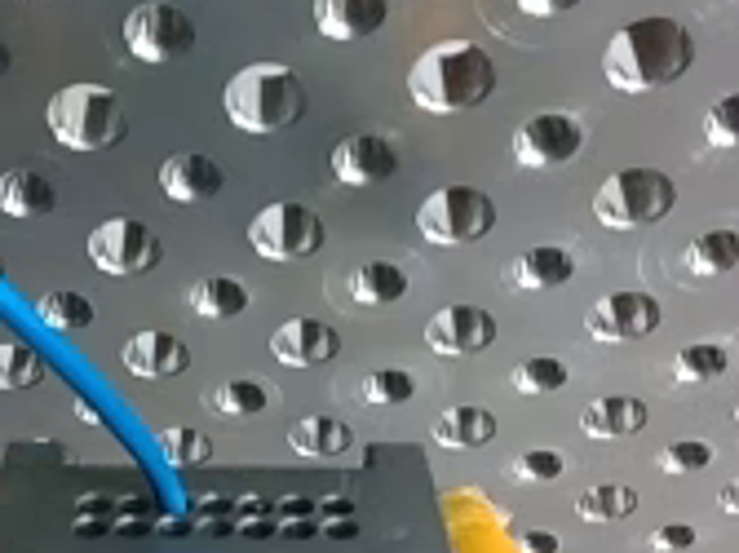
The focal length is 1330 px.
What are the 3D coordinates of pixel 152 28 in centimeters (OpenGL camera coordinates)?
(-2.3, 2.6, -14.1)

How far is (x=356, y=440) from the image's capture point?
0.189 meters

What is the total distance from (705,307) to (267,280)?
54mm

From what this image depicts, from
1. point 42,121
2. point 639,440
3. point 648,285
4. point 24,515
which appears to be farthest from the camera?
point 639,440

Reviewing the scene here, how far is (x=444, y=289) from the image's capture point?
0.168m

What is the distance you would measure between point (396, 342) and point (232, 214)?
31 mm

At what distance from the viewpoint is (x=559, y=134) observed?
15.4cm

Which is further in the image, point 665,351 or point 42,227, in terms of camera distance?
point 665,351

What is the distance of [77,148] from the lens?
149 mm

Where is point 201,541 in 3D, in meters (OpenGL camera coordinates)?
(-0.014, -0.023, -0.112)

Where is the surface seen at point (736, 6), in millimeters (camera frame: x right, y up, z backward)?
(36, 27, -142)

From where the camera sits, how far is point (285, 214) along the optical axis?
161 mm

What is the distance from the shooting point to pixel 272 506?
0.116 meters

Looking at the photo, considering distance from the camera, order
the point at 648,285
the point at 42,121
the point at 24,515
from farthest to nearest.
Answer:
1. the point at 648,285
2. the point at 42,121
3. the point at 24,515

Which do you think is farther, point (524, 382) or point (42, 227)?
point (524, 382)

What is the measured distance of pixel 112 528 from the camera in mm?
113

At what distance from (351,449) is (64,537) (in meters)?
0.081

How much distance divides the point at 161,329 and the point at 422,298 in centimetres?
3.4

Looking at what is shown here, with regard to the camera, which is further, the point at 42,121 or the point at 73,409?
the point at 73,409

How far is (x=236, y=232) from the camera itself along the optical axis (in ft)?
0.523

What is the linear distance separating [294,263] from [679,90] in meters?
0.048

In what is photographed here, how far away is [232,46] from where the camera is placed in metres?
0.141
